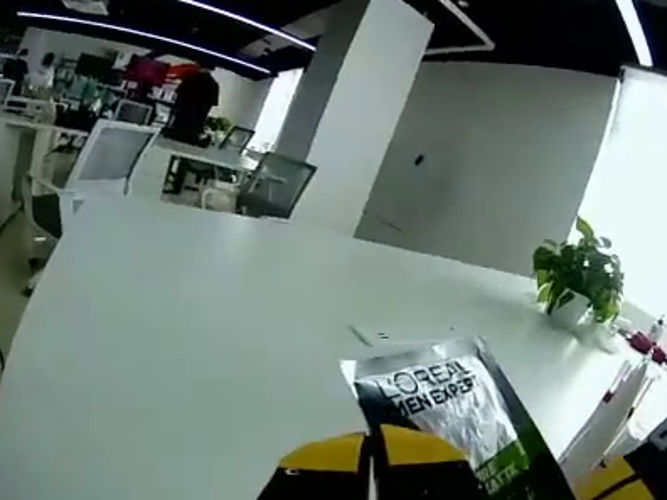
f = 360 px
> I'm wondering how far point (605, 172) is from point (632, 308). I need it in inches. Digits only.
41.6
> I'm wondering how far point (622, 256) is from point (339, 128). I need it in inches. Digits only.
95.2
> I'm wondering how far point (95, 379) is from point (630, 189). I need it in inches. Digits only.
116.1
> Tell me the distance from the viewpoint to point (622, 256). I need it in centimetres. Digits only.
192.3
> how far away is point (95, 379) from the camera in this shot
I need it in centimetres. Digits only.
24.7
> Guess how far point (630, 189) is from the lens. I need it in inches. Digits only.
74.9
